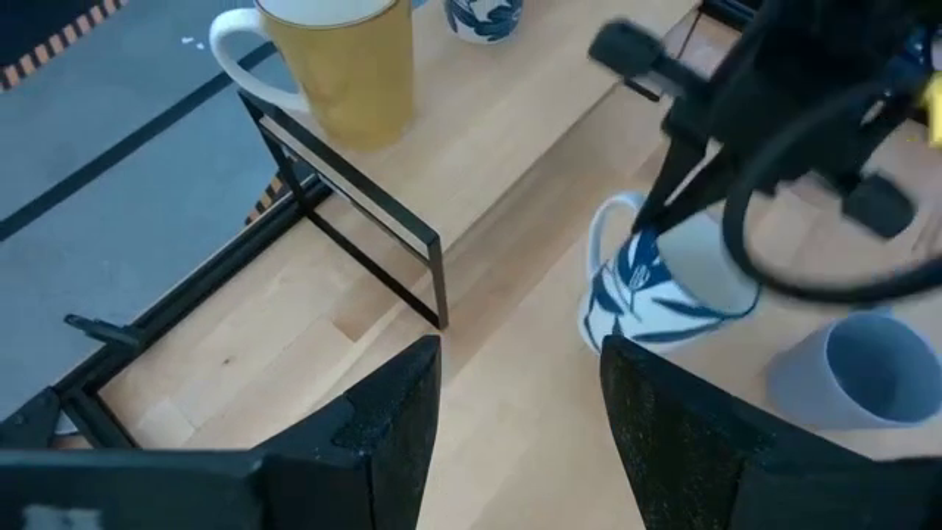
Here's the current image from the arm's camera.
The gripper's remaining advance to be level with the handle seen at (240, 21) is 234 mm.
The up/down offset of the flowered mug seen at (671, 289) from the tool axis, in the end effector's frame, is 56 mm down.
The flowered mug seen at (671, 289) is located 215 mm from the end effector's fingertips.
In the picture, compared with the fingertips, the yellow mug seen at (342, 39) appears higher.
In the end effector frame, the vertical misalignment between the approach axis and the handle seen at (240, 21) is 101 mm up.
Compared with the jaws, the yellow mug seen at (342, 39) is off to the left.
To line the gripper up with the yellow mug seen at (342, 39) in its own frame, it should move 91 mm to the left and 89 mm up.
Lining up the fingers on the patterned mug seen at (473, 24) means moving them 14 mm to the left and 116 mm up.
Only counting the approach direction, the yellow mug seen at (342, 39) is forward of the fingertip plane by 219 mm.
